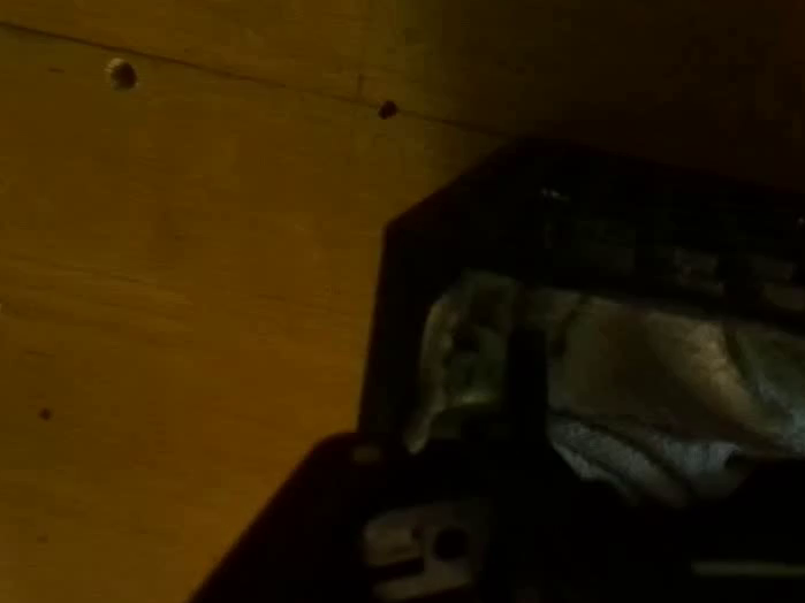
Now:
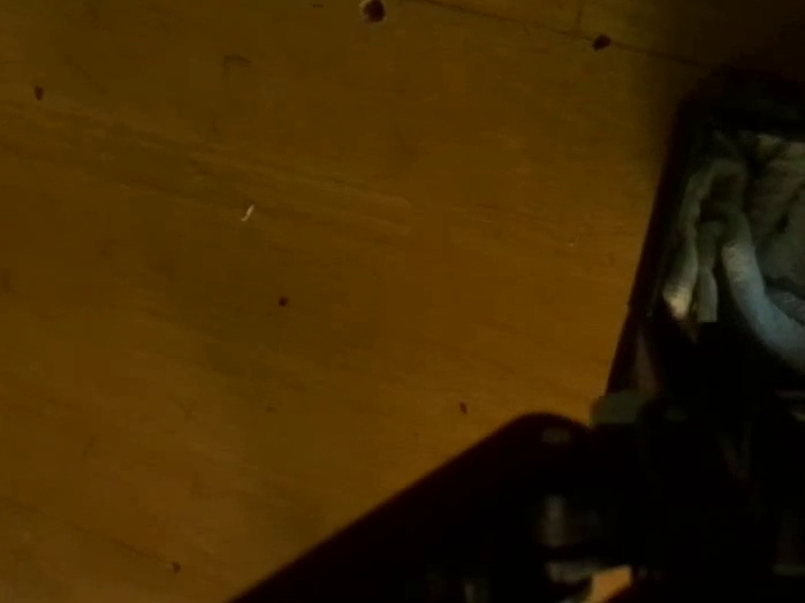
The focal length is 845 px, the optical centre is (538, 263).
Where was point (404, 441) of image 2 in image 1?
[202, 567]
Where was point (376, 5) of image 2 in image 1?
[125, 69]
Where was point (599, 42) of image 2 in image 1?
[386, 109]
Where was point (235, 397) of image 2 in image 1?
out of view
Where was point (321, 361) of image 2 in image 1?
[98, 481]
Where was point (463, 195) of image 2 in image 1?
[246, 285]
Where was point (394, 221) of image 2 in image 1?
[168, 318]
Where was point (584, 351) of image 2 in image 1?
hidden
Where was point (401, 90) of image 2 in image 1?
[163, 167]
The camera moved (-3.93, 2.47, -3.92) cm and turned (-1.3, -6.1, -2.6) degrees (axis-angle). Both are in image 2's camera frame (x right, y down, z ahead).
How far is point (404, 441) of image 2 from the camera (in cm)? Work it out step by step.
Match in image 1: (202, 567)
Lens distortion: small
With the camera's turn undone = (202, 567) rotated by (1.3, 6.1, 2.6) degrees = (292, 522)
Parallax in x = 292 - 404 = -112 px
Pixels from centre = 292 - 538 = -246 px
Depth = (focal length * move right - pixels from centre * move ahead) / parallax = (845 * (-3.93) - (-246) * (-3.92)) / (-112) = (-3320.85 - 964.32) / (-112) = -4285.17 / (-112) = 38.3 cm
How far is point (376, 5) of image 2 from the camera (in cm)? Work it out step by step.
Match in image 1: (125, 69)
Lens distortion: small
With the camera's turn undone = (125, 69) rotated by (1.3, 6.1, 2.6) degrees = (238, 42)
Parallax in x = 238 - 376 = -138 px
Pixels from centre = 238 - 538 = -300 px
Depth = (focal length * move right - pixels from centre * move ahead) / parallax = (845 * (-3.93) - (-300) * (-3.92)) / (-138) = (-3320.85 - 1176) / (-138) = -4496.85 / (-138) = 32.6 cm
